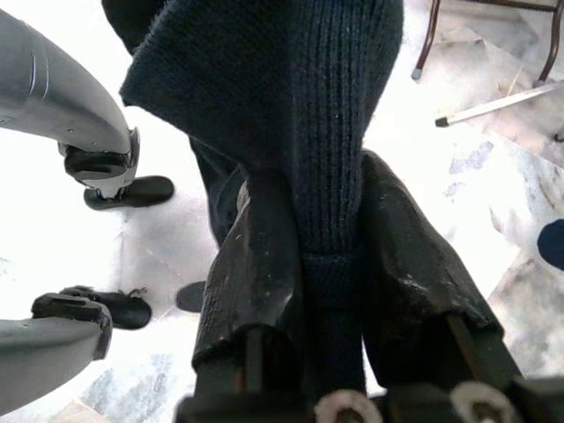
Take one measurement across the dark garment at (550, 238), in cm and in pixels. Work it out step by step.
Physical span ≈ 10.8 cm
Edges: (550, 224), (550, 263)
Span in the image = 263 − 224 = 39 px
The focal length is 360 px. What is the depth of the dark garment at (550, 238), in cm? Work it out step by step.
Depth = focal length × physical span / span in the image = 360 × 10.8 / 39 = 99.7 cm
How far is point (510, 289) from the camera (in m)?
0.959
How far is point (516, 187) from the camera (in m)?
1.023
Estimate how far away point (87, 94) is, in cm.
34.4
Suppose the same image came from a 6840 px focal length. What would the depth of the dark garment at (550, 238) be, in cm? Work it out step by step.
Depth = focal length × physical span / span in the image = 6840 × 10.8 / 39 = 1894.2 cm
